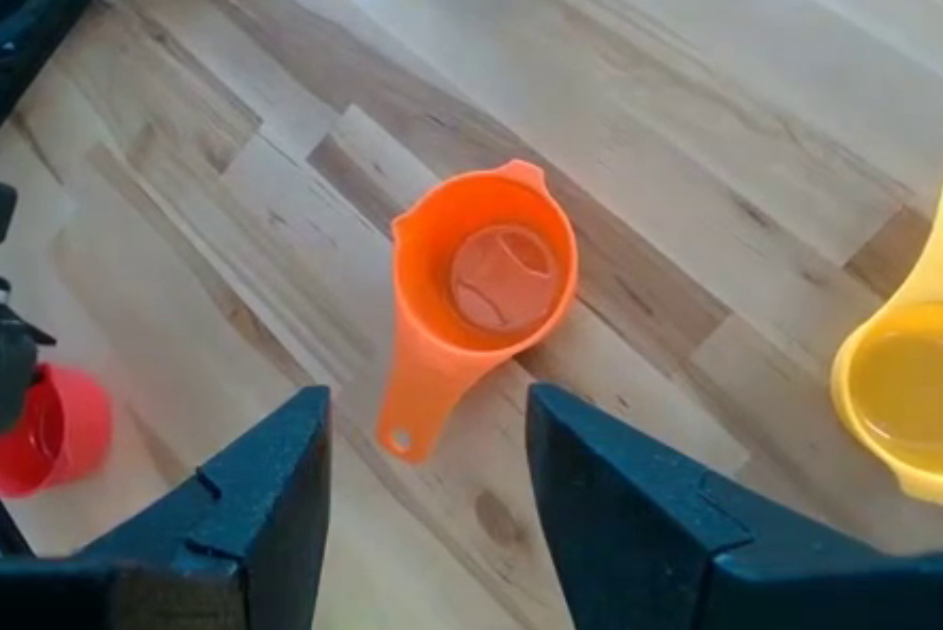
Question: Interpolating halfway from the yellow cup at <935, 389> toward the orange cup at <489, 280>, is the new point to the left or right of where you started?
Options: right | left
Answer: left

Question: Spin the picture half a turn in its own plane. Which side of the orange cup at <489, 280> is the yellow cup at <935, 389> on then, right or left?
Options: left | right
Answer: left

